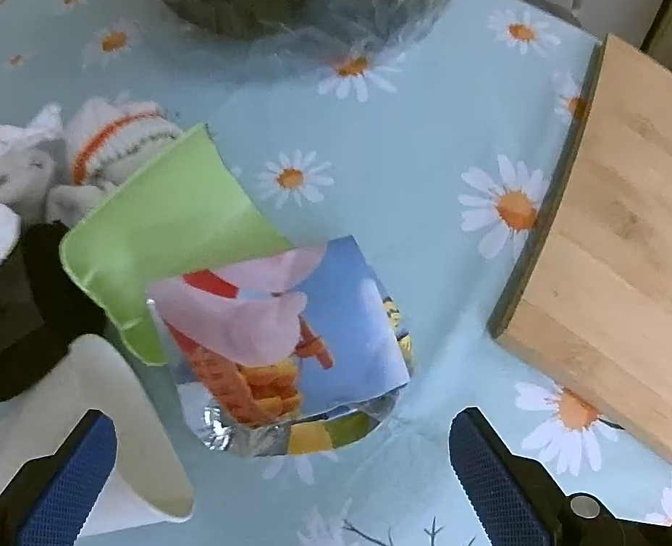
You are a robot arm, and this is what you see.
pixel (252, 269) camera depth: 17 cm
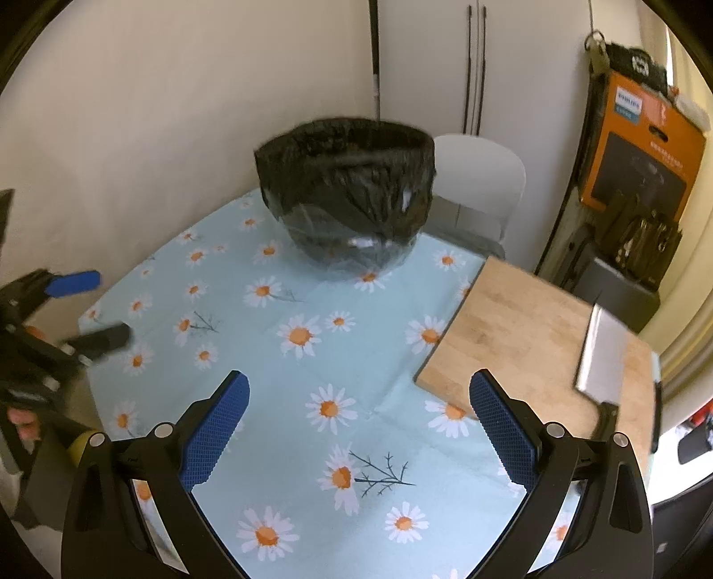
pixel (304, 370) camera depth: 30 cm
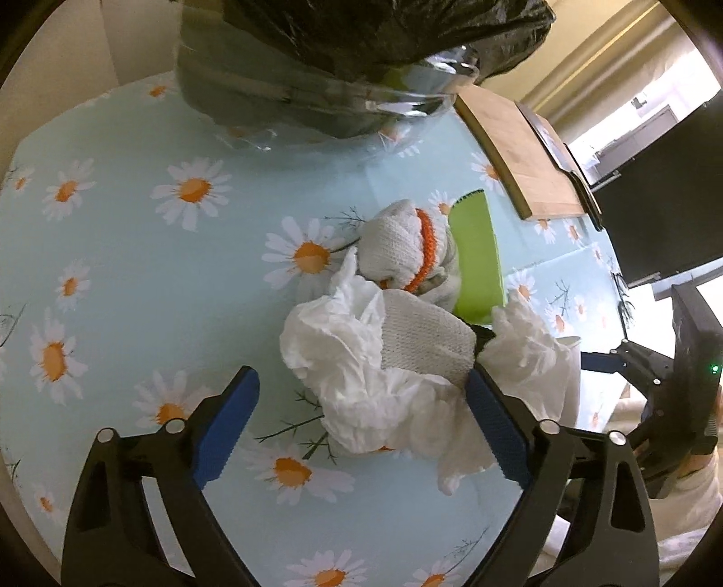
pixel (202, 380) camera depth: 13 cm
